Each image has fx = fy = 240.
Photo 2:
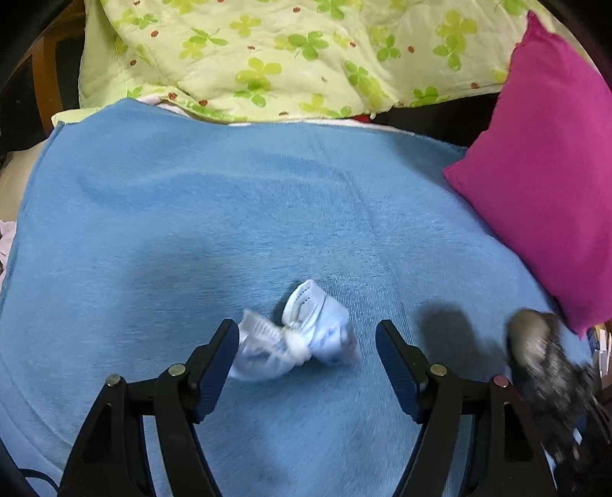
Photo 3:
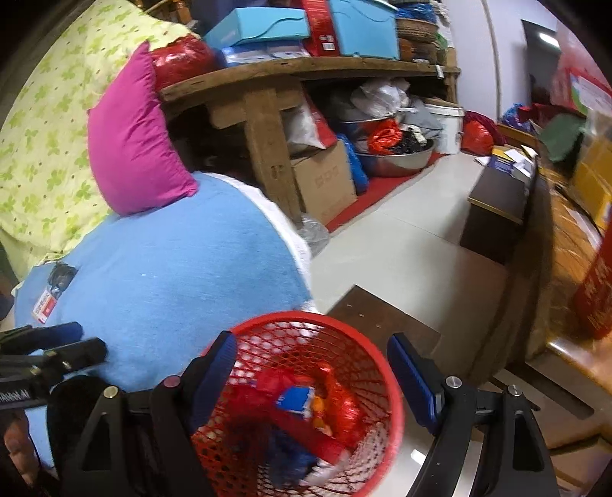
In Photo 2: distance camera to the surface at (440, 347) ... 14.6 centimetres.
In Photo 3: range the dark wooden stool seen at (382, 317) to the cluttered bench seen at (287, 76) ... 64.6 centimetres.
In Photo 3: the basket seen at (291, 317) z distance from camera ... 26.6 centimetres.
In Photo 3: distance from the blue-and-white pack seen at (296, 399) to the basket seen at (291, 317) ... 10.8 centimetres.
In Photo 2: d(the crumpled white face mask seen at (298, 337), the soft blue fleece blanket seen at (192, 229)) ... 13.6 centimetres.
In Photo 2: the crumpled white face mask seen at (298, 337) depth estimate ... 12.2 centimetres.
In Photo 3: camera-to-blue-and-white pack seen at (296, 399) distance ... 26.3 centimetres.
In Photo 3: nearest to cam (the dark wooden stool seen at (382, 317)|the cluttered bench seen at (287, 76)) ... The dark wooden stool.
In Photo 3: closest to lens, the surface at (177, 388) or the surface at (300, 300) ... The surface at (177, 388).
